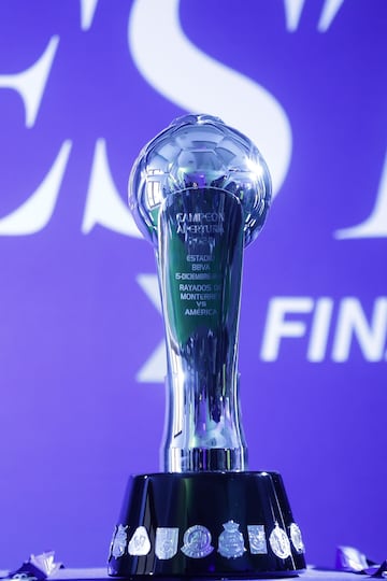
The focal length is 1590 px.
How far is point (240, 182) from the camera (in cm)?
213.9
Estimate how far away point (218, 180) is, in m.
2.125
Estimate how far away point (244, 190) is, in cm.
214.0
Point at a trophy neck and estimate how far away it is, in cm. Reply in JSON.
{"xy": [202, 329], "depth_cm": 210.4}
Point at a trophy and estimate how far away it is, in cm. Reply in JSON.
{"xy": [202, 367], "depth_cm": 211.2}
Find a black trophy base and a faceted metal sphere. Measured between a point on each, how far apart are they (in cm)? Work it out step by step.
Black trophy base: pixel (205, 526), depth: about 196.2 cm
Faceted metal sphere: pixel (198, 170), depth: about 212.4 cm
Offset in the image plane: about 45.2 cm
Depth offset = 212.4 - 196.2 = 16.2 cm
Straight-line distance = sqrt(offset in the image plane^2 + depth offset^2) = sqrt(45.2^2 + 16.2^2) = 48.0 cm
